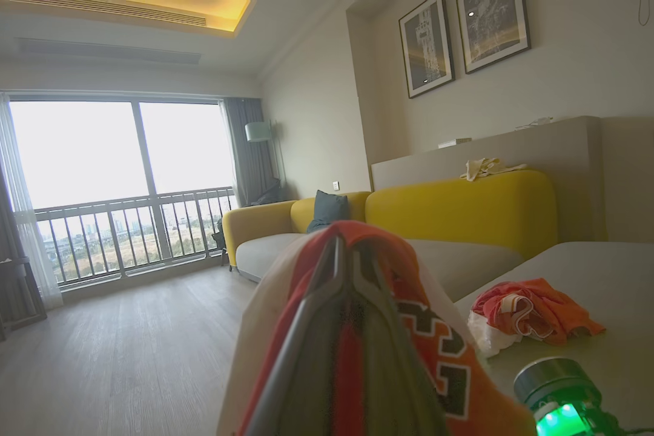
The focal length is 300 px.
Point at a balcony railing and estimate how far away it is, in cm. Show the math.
Position in the image: (125, 235)
Edges: (134, 197), (144, 268)
Size in the image = sqrt((144 - 134)**2 + (268 - 197)**2) = 72 px
Real size ~ 76.2 cm
Distance from the camera = focal length * real size / size in the image = 300 * 76.2 / 72 = 317.5 cm
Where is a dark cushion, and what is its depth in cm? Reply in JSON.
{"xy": [332, 206], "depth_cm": 219.4}
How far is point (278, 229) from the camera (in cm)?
287.3
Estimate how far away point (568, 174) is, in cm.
135.2
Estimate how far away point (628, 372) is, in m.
0.424
